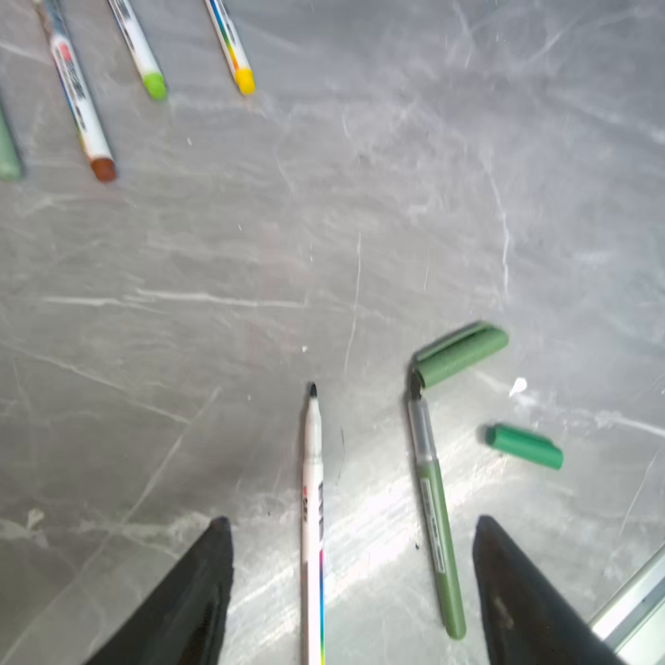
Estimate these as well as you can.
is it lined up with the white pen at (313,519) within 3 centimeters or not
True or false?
false
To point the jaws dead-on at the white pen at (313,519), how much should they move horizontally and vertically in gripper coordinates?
left by 2.0 centimeters; down by 6.8 centimeters
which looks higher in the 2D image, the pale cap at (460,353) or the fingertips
the pale cap at (460,353)
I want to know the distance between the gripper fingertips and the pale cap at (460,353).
roughly 12.9 centimeters
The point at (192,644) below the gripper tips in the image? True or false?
true
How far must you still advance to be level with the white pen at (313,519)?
roughly 5.7 centimeters
